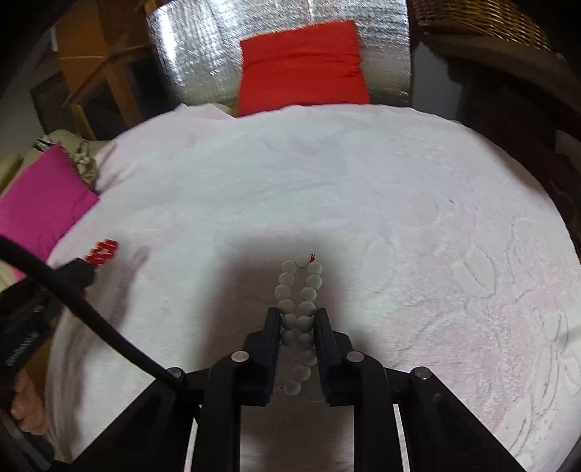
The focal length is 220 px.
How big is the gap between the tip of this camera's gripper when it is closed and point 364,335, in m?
0.046

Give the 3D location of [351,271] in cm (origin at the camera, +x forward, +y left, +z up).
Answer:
(15.9, -4.2, -1.1)

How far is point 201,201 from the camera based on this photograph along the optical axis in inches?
9.56

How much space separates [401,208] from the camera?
189mm

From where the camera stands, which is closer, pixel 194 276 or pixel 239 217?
pixel 194 276

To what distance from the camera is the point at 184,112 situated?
0.451m

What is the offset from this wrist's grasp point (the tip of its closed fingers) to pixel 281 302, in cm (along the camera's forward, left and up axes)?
(-0.5, 0.8, 1.0)

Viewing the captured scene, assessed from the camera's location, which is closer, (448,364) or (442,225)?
(448,364)

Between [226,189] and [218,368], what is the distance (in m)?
0.221

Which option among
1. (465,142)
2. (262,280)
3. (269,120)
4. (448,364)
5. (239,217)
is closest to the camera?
(448,364)

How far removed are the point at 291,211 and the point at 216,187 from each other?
0.379ft

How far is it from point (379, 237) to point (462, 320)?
0.309 feet

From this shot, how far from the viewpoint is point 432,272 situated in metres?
0.148

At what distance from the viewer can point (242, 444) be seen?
3.79 inches

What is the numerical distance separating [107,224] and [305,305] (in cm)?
37.5

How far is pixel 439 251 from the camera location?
0.515ft

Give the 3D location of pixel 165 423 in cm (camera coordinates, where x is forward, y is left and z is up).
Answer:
(4.2, 3.7, -4.8)

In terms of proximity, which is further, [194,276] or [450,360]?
[194,276]

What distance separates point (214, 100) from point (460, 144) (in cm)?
91.4

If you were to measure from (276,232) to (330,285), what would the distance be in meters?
0.068

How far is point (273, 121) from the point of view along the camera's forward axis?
0.389 metres

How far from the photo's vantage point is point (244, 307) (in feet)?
0.502

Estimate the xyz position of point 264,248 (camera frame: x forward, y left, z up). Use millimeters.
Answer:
(182, 24, 6)

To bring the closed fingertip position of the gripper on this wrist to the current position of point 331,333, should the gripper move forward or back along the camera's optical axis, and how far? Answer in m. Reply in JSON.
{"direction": "back", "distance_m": 0.035}

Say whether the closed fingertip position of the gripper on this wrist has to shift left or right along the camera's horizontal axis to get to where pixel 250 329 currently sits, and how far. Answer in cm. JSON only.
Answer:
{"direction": "left", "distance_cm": 3.0}

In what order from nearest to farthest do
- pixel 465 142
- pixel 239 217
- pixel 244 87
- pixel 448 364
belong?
pixel 448 364
pixel 239 217
pixel 465 142
pixel 244 87

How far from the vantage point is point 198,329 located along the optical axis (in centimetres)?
14.8
